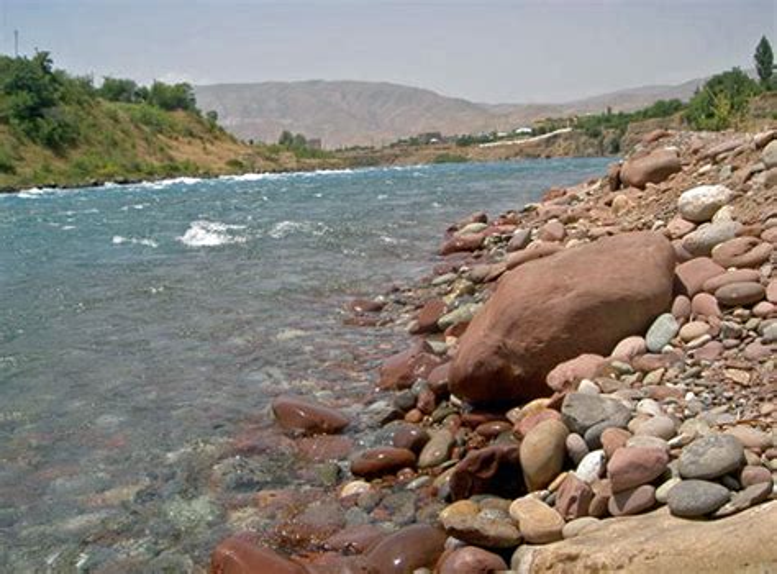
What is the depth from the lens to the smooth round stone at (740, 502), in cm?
349.8
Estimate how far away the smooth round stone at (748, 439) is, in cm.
397.0
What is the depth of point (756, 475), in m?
3.662
